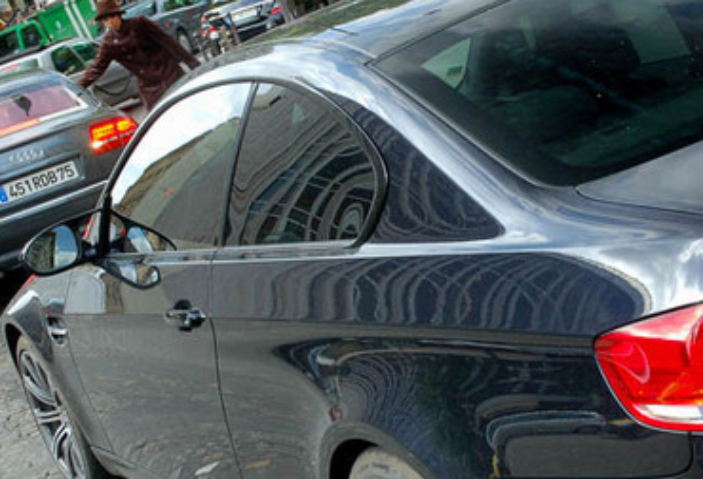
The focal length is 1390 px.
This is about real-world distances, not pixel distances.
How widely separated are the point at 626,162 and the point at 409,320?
0.51 m

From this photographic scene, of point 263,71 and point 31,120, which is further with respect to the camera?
point 31,120

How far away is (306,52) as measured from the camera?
132 inches

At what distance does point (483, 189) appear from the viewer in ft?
8.60

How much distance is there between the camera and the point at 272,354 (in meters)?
3.19

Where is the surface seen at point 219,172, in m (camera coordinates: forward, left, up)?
(3.65, 0.34, 0.18)

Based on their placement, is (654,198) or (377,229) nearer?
(654,198)

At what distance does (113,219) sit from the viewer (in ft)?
14.4

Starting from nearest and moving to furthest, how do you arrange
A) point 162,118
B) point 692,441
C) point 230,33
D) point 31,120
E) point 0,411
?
point 692,441, point 162,118, point 0,411, point 31,120, point 230,33

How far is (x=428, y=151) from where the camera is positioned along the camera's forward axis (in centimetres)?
277

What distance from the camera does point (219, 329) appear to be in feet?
11.3

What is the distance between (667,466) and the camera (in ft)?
7.10

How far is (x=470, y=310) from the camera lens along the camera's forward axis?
2513mm

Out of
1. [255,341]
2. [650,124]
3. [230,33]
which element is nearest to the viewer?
[650,124]

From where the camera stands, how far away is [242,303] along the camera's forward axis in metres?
3.32

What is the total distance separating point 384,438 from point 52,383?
2771 millimetres

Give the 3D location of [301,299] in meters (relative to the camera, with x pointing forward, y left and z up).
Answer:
(3.08, 0.11, -0.13)

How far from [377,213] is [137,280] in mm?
1319

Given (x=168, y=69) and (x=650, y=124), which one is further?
(x=168, y=69)

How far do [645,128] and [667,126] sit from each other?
5 cm

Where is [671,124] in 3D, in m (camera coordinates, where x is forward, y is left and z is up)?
(2.67, -0.62, 0.22)

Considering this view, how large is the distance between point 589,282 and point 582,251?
0.07 m

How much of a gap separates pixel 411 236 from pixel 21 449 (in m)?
4.56
